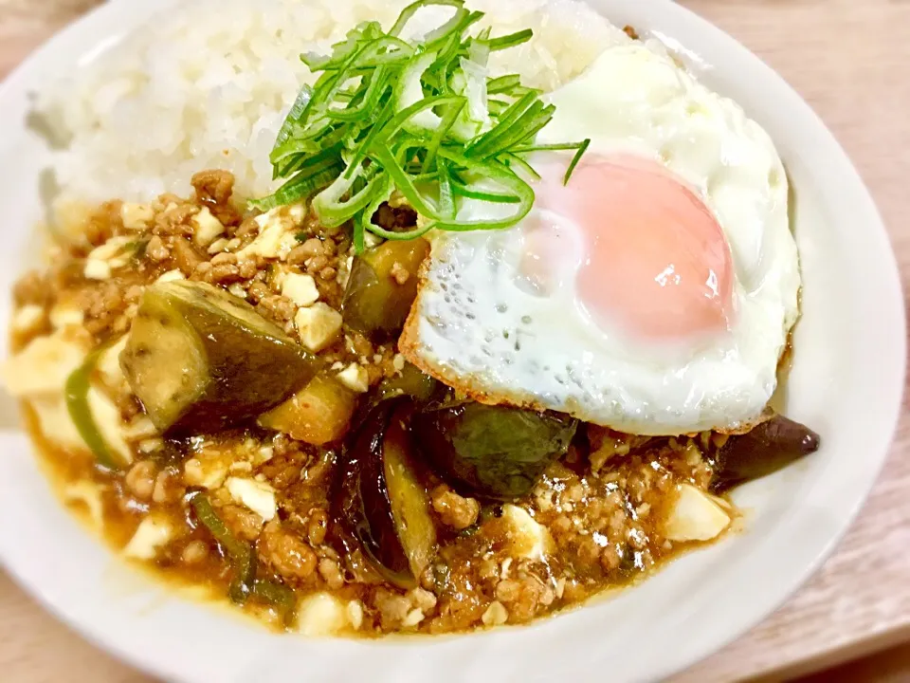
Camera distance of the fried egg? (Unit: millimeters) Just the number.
227
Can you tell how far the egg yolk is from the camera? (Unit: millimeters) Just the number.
228
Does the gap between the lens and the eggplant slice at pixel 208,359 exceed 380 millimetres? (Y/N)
N
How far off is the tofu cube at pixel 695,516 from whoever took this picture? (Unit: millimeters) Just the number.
237
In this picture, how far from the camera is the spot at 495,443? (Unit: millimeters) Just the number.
221
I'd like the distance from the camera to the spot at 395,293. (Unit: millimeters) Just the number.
233
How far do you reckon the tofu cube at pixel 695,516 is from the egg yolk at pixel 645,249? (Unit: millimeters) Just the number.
70
